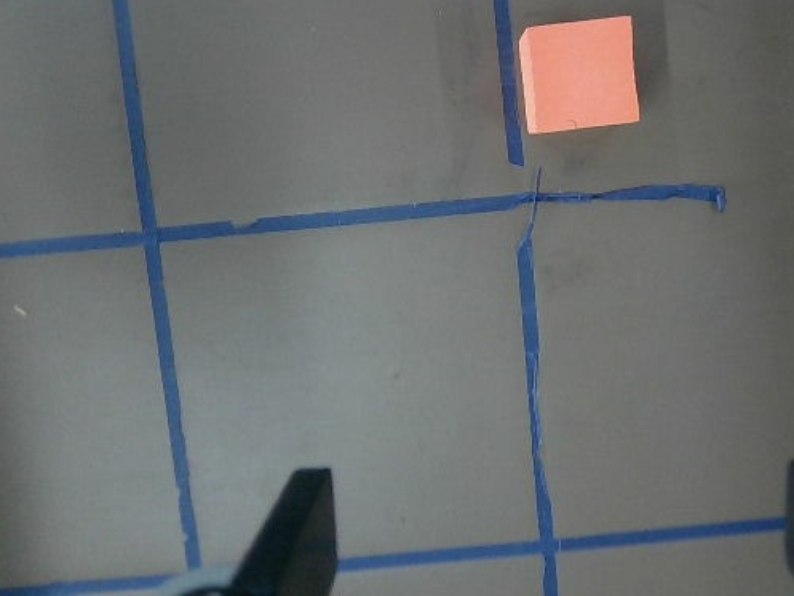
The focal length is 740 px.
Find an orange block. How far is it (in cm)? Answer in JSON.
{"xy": [577, 64], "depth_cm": 42.6}
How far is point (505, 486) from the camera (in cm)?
51.1
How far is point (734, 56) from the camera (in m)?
0.484
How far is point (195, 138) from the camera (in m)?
0.485
